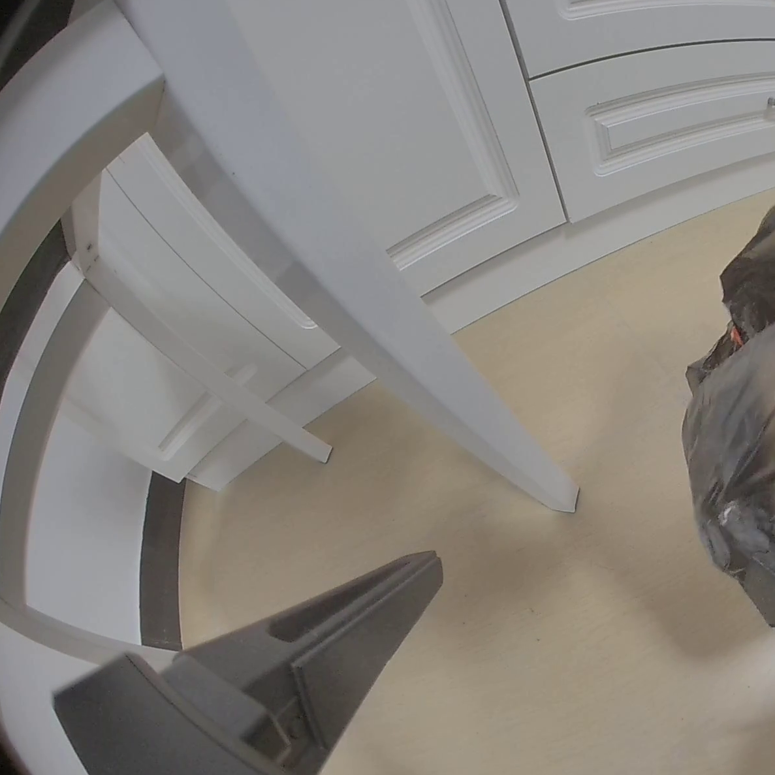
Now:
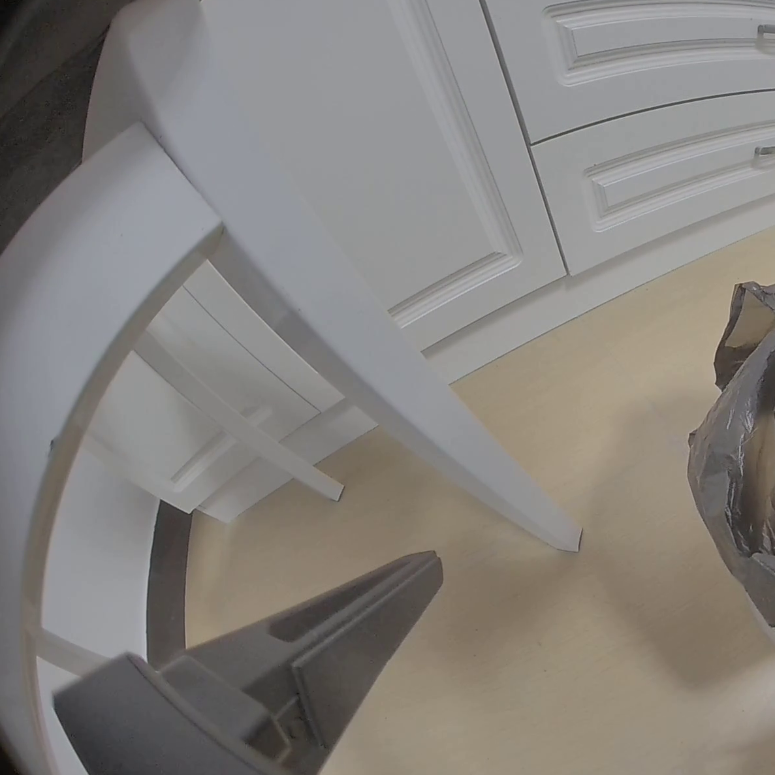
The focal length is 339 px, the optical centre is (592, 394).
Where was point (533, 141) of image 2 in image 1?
[532, 75]
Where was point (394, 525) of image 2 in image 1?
[383, 486]
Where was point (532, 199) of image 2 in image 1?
[530, 139]
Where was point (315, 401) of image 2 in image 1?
[301, 358]
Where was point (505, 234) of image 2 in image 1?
[500, 176]
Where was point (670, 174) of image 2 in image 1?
[678, 119]
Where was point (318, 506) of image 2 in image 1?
[307, 469]
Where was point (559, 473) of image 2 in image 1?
[556, 429]
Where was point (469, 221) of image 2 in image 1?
[461, 160]
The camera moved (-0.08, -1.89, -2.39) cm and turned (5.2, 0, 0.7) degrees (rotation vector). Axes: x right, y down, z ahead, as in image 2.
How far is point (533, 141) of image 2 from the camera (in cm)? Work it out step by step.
Same point in image 1: (532, 75)
Lens distortion: too large to triangulate
Depth ≈ 30.6 cm
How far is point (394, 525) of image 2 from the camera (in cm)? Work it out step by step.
Same point in image 1: (383, 486)
Lens distortion: too large to triangulate
Depth ≈ 38.0 cm
